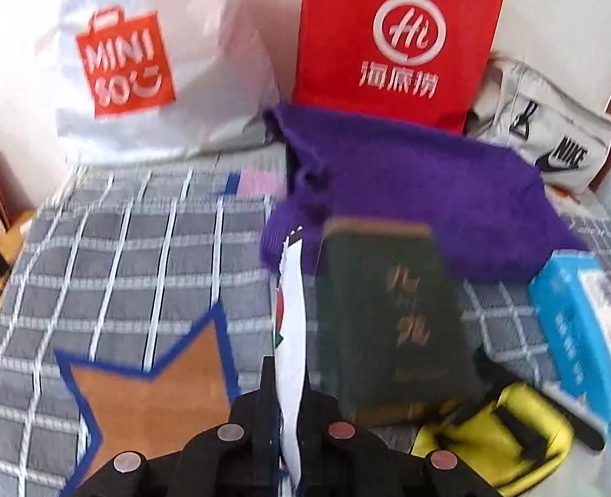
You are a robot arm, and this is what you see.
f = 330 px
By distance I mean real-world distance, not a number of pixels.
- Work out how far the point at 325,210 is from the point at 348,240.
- 74 millimeters.
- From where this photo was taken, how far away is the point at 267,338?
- 210 millimeters.
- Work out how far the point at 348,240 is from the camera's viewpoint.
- 197 millimeters.
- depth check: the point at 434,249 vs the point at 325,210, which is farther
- The point at 325,210.
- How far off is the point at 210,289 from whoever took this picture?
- 231 millimeters.
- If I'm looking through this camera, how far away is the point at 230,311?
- 221 millimeters.
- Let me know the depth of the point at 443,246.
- 244 millimeters.
